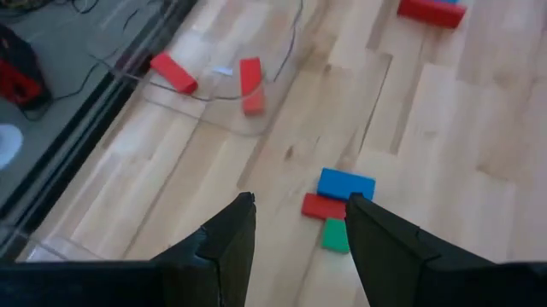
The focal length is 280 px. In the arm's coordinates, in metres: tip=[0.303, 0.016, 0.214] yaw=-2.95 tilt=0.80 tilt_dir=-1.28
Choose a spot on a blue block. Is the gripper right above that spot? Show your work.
Blue block: pixel (346, 184)
Where the gripper would land: (307, 258)
Error right in the picture ≈ 0.048 m
Error up in the picture ≈ 0.073 m
Picture right, in the arm's axes = (cos(yaw), sin(yaw)) = (cos(-2.95), sin(-2.95)) = (-0.982, -0.190)
Picture up, in the arm's axes = (-sin(yaw), cos(yaw)) = (0.190, -0.982)
Move = error right × picture right + error up × picture up = 0.048 × (-0.982, -0.190) + 0.073 × (0.190, -0.982) = (-0.033, -0.081) m
Target = tip + move = (0.303, 0.016) + (-0.033, -0.081) = (0.270, -0.065) m
Length of the move = √((-0.033)² + (-0.081)²) = 0.087 m
Lined up (within 0.02 m)? 0.087 ≥ 0.02, so no
